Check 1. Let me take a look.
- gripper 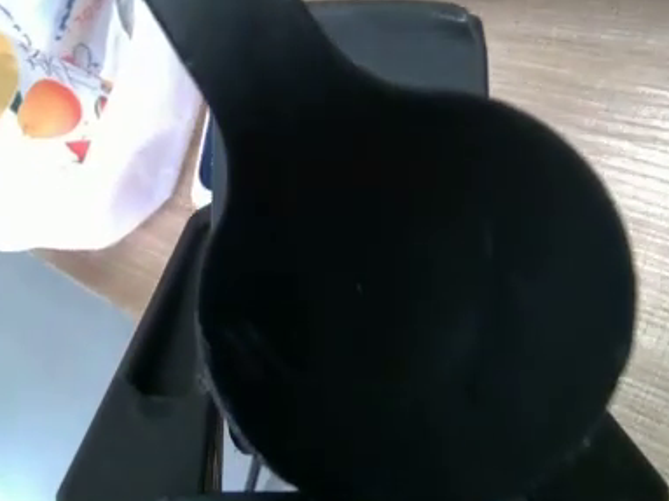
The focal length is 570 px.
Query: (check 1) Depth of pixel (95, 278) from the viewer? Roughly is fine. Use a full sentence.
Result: From the look of it, pixel (95, 278) is 424 millimetres from the camera.
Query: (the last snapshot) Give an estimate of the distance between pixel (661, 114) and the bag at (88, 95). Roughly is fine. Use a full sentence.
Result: Measured point to point, pixel (661, 114) and the bag at (88, 95) are 333 millimetres apart.
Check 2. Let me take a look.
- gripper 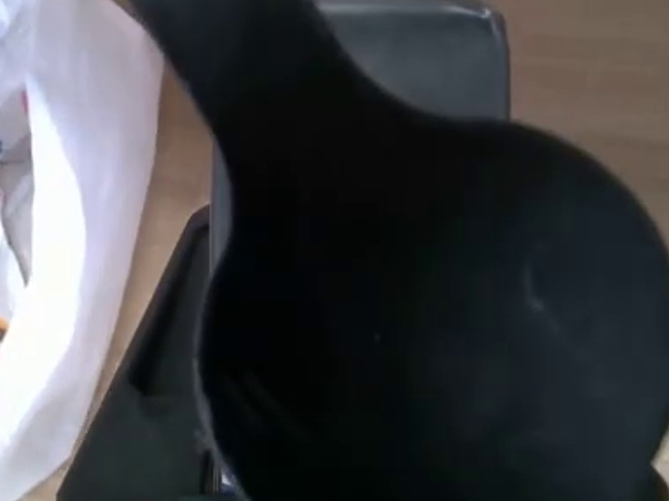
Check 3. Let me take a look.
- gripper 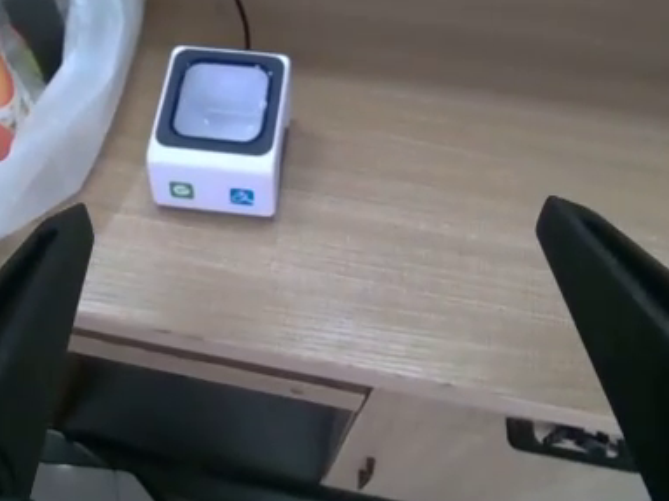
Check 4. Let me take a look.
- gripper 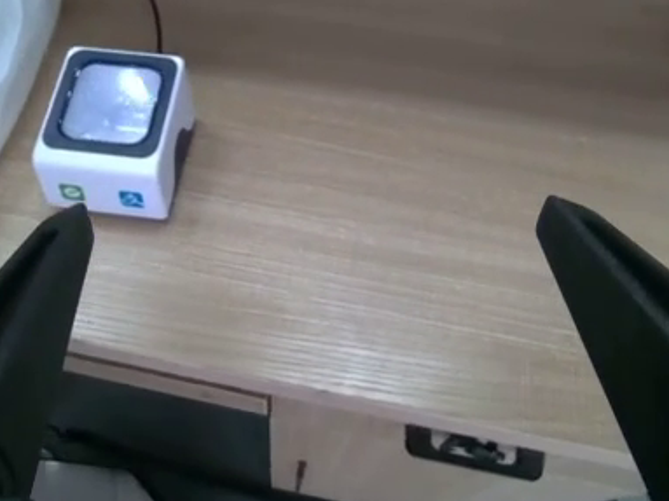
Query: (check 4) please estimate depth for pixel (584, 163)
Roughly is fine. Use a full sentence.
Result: Pixel (584, 163) appears at a camera distance of 498 millimetres.
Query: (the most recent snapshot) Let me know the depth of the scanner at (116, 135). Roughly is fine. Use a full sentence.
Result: The picture puts the scanner at (116, 135) at a depth of 378 millimetres.
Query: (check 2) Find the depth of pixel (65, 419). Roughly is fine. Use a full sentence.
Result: Pixel (65, 419) sits 326 millimetres from the camera.
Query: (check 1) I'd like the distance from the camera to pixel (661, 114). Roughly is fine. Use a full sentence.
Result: Pixel (661, 114) appears at a camera distance of 286 millimetres.
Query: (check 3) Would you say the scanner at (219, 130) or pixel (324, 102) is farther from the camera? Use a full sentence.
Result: Between the scanner at (219, 130) and pixel (324, 102), the object deeper in the scene is pixel (324, 102).
